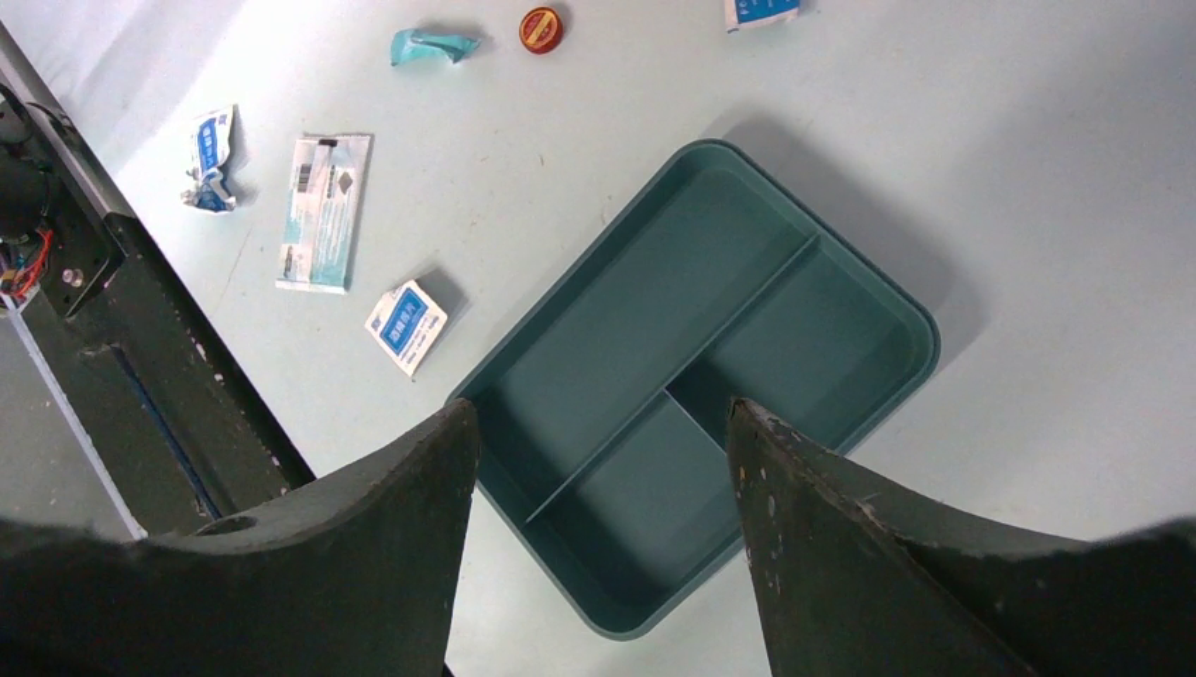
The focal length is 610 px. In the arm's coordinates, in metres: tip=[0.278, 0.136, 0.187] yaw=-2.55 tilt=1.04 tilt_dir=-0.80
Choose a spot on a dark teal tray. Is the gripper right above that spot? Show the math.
Dark teal tray: pixel (719, 302)
Going straight down, the gripper lands at: (697, 415)
Offset right in the picture: about 0.012 m
Offset up in the picture: about 0.058 m
Picture right, in the arm's axes = (cos(yaw), sin(yaw)) = (cos(-2.55), sin(-2.55)) = (-0.830, -0.558)
Picture up, in the arm's axes = (-sin(yaw), cos(yaw)) = (0.558, -0.830)
Move = offset right * picture right + offset up * picture up = 0.012 * (-0.830, -0.558) + 0.058 * (0.558, -0.830) = (0.022, -0.055) m
New position = tip + move = (0.278, 0.136) + (0.022, -0.055) = (0.300, 0.081) m
Distance to move = sqrt(0.022^2 + (-0.055)^2) = 0.059 m
Lined up (within 0.02 m)? 0.059 >= 0.02, so no
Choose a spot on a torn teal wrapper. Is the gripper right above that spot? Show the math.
Torn teal wrapper: pixel (412, 45)
Going straight down, the gripper lands at: (697, 415)
Offset right in the picture: about -0.169 m
Offset up in the picture: about 0.228 m
Picture right, in the arm's axes = (cos(yaw), sin(yaw)) = (cos(-2.55), sin(-2.55)) = (-0.830, -0.558)
Picture up, in the arm's axes = (-sin(yaw), cos(yaw)) = (0.558, -0.830)
Move = offset right * picture right + offset up * picture up = -0.169 * (-0.830, -0.558) + 0.228 * (0.558, -0.830) = (0.267, -0.095) m
New position = tip + move = (0.278, 0.136) + (0.267, -0.095) = (0.545, 0.041) m
Distance to move = sqrt(0.267^2 + (-0.095)^2) = 0.283 m
Lined up (within 0.02 m)? 0.283 >= 0.02, so no
